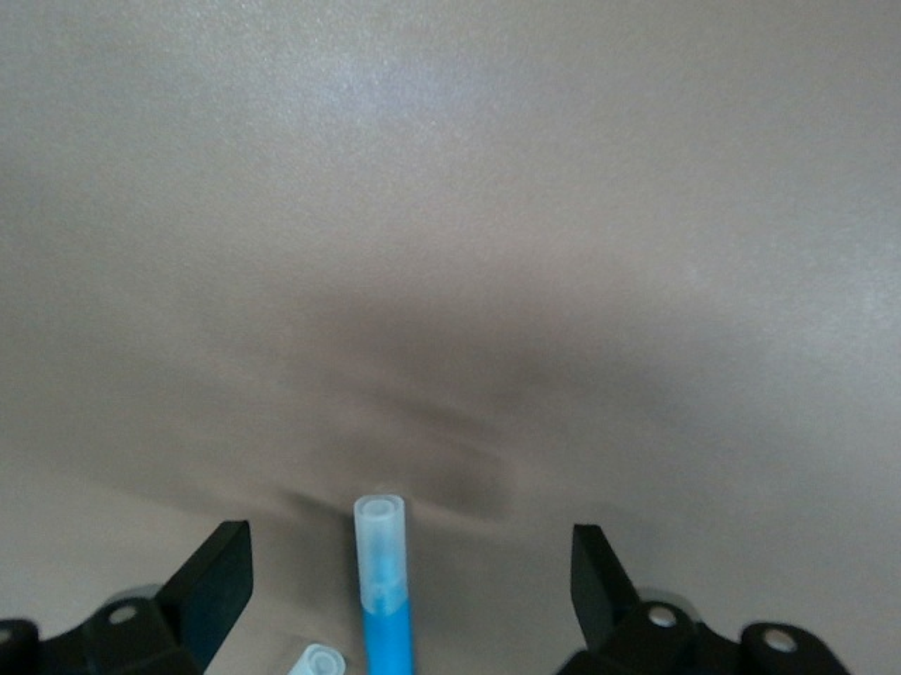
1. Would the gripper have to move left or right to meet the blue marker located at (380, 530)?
left
